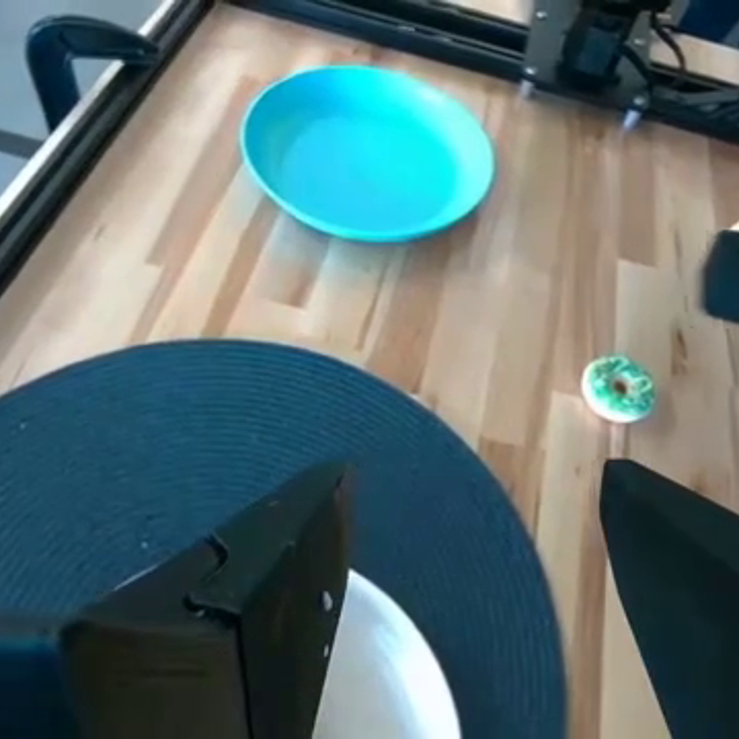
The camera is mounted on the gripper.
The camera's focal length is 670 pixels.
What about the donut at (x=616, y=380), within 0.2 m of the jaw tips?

Nope

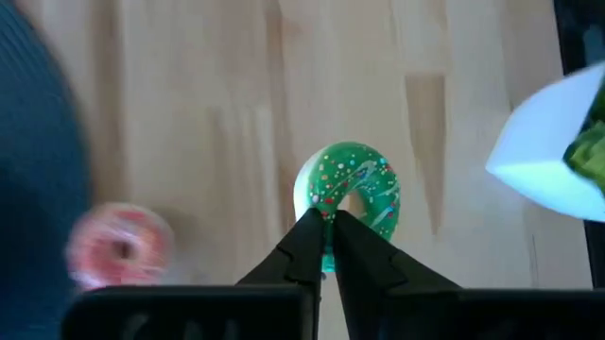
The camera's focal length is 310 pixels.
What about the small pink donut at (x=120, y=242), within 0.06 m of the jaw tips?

Nope

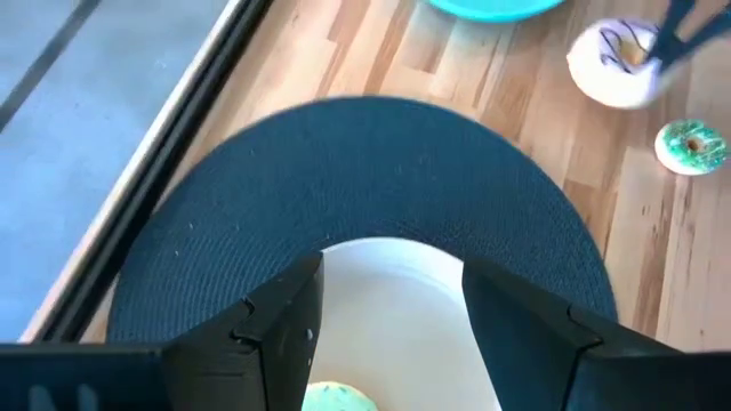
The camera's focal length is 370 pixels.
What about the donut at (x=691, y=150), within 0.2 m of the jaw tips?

Nope

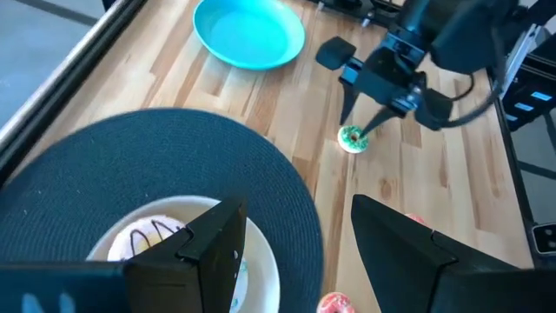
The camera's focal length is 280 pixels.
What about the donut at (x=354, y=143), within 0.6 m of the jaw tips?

Yep

